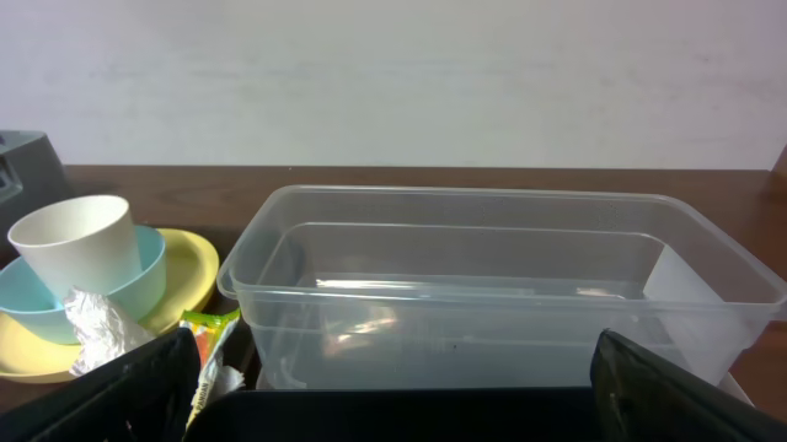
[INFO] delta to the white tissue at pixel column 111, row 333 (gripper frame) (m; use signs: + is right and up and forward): (-0.176, -0.097, 0.123)
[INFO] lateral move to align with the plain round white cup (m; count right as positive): -0.221
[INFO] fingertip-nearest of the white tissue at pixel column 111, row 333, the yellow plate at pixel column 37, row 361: white tissue
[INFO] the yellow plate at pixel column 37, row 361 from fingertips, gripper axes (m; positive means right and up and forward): (-0.260, -0.145, 0.147)
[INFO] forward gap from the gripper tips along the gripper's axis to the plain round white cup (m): 0.174
